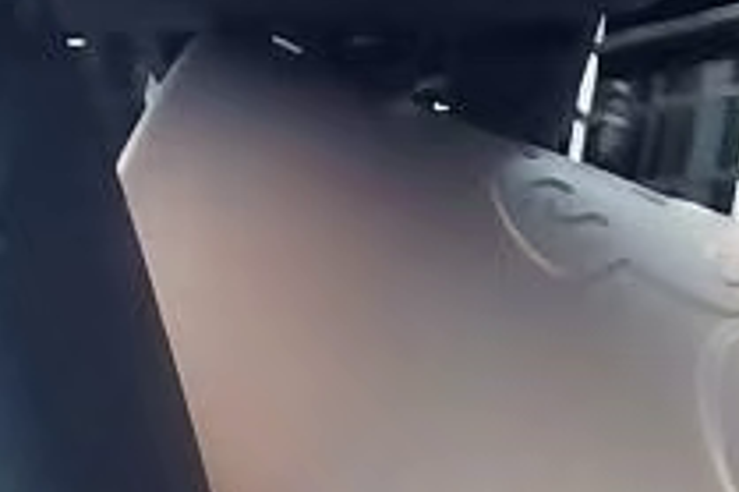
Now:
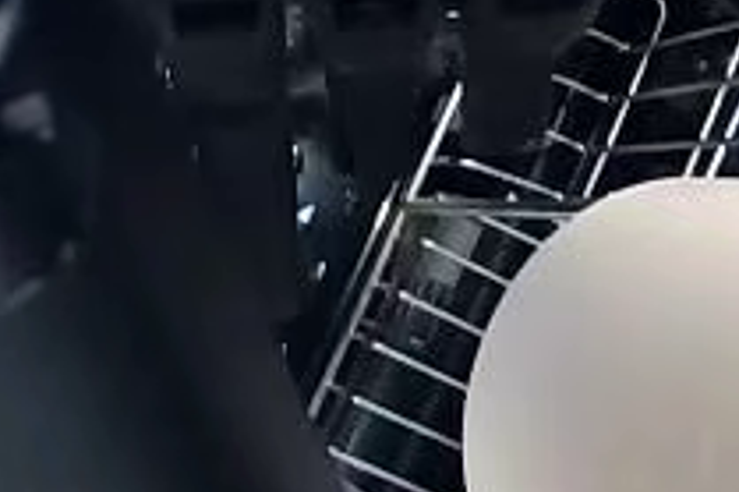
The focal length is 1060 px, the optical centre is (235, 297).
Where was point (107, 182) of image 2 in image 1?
on the gripper
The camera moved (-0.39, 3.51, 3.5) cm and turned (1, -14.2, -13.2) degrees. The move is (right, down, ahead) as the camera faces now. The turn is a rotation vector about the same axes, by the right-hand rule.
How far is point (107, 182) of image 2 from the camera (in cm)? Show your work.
In image 1: it moves with the camera, so can't triangulate
Estimated depth ≈ 5.3 cm
